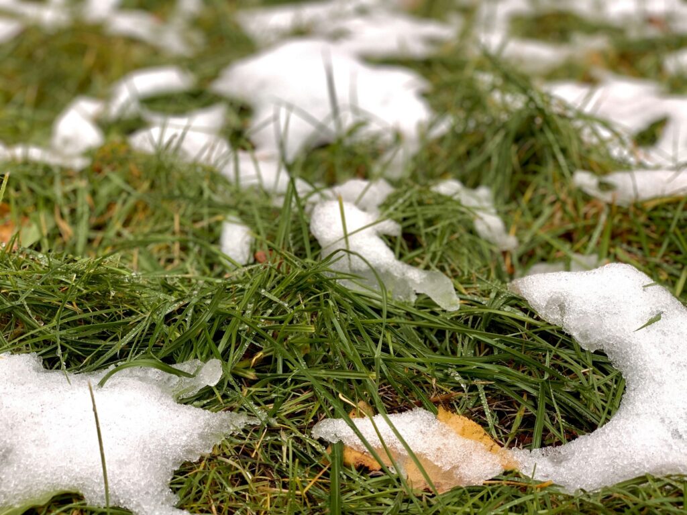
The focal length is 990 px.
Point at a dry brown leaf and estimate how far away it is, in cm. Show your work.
Position in the image: (429, 465)
Endpoints: (343, 454), (510, 452)
Size in the image = √((510 - 343)² + (454 - 452)²) = 167 px
Actual size ≈ 7.0 cm
Distance = focal length · actual size / size in the image = 990 · 7.0 / 167 = 41.5 cm
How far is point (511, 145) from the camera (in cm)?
55.8
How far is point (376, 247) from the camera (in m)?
0.483
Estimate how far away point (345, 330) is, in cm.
43.9
